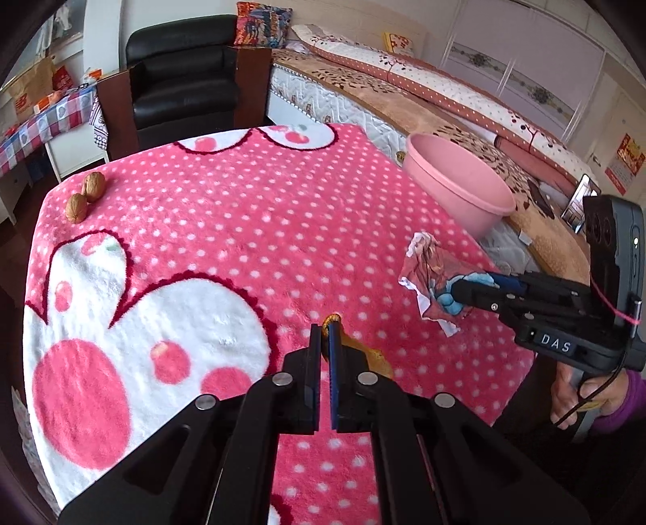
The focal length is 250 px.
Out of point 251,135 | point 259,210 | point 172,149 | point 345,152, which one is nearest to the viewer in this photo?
point 259,210

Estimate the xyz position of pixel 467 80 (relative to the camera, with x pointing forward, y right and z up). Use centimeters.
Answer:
(189.0, 163.9, 212.2)

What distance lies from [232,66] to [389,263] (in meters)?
1.372

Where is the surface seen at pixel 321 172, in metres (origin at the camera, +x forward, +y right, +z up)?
(0.294, -0.004, 0.116)

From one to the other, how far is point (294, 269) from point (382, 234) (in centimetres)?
10.3

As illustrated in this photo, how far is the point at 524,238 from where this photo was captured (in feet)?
1.231

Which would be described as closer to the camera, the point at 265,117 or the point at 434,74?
the point at 434,74

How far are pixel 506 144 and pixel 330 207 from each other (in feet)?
2.231

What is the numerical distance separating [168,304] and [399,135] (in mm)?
664

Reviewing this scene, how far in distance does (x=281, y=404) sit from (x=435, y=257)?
0.158 m

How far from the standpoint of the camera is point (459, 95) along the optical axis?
0.576 metres

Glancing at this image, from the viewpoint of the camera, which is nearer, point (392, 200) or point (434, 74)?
point (392, 200)

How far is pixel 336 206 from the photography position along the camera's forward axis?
261 millimetres

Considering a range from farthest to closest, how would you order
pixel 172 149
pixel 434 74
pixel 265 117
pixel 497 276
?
pixel 265 117, pixel 434 74, pixel 172 149, pixel 497 276

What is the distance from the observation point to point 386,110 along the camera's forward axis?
23.18 inches

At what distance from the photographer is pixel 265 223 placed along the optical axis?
0.227 meters

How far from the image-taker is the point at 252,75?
0.958 m

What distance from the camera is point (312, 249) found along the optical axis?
21.9cm

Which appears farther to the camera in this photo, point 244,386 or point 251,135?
point 251,135

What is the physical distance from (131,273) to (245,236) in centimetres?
10.9

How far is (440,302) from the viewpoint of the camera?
170 mm

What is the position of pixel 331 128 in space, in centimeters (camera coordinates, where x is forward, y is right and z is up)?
(36.2, 1.2, 22.5)

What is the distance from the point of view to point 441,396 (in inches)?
2.51
